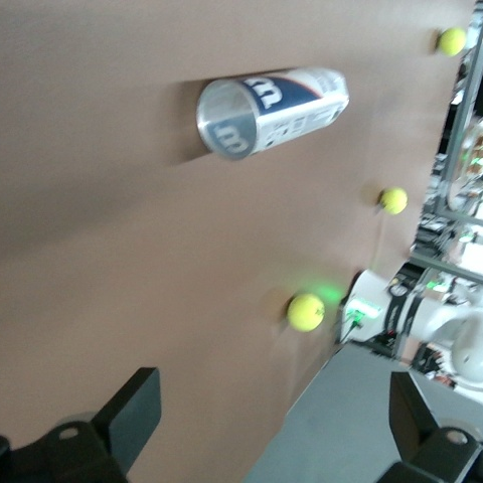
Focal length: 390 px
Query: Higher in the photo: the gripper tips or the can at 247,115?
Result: the can at 247,115
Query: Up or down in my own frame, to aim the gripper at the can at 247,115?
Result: up
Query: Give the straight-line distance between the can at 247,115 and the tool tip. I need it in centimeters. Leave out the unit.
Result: 28.2
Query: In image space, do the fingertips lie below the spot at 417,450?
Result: no
